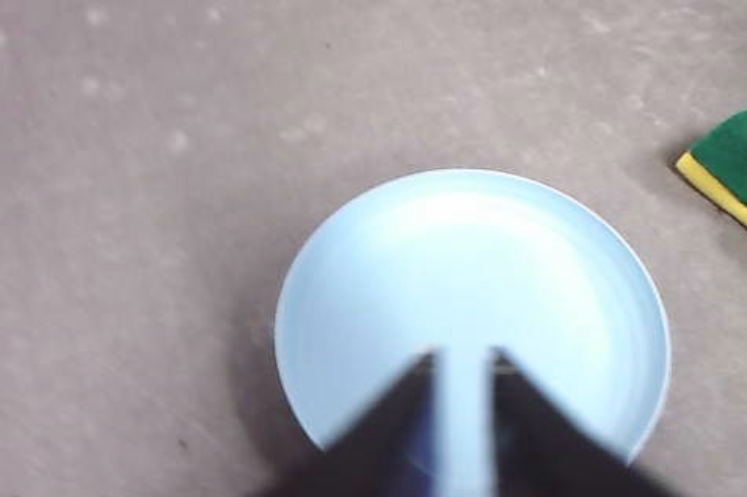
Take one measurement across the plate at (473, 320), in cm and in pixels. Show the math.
Physical size: about 20.0 cm
Opposite edges: (296, 416), (641, 262)
Apparent size = sqrt((641 - 296)^2 + (416 - 262)^2) = 378 px
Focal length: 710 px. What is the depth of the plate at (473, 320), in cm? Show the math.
Depth = focal length * physical size / apparent size = 710 * 20.0 / 378 = 37.6 cm
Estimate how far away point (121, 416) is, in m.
0.35
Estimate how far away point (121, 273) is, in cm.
39.4
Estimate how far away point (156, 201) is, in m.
0.42
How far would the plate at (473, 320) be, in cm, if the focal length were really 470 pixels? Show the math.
Depth = focal length * physical size / apparent size = 470 * 20.0 / 378 = 24.9 cm
